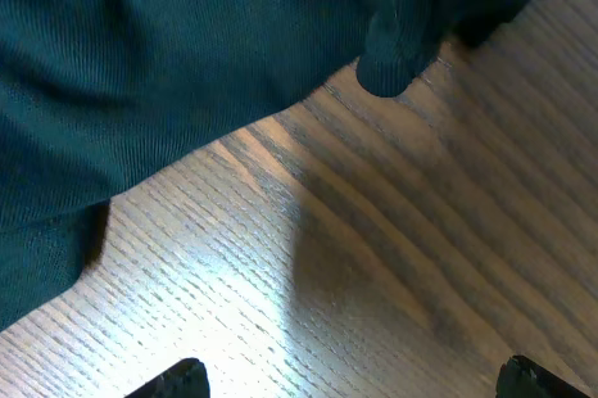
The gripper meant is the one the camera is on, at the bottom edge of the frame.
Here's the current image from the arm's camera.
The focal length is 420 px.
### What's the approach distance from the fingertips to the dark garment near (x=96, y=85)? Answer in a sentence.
In the gripper's forward direction, the gap from the tips to the dark garment near (x=96, y=85) measures 56 mm.

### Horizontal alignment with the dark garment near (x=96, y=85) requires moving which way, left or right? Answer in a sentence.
To grasp the dark garment near (x=96, y=85), the jaws have to slide left.

